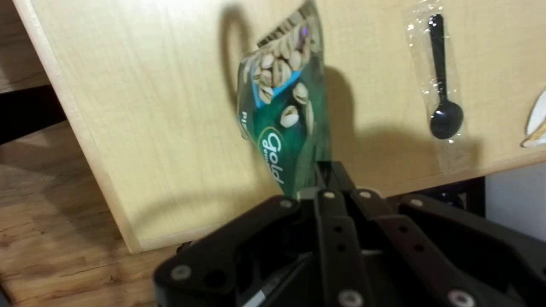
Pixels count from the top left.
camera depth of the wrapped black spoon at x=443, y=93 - 14 inches
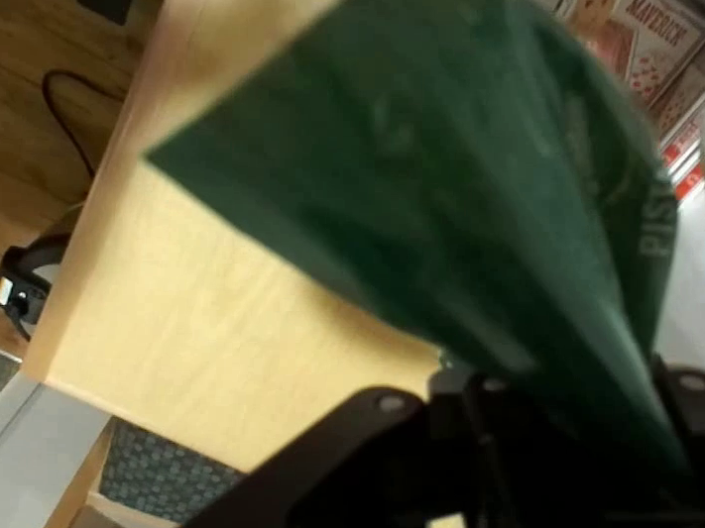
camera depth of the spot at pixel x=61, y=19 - 51 inches
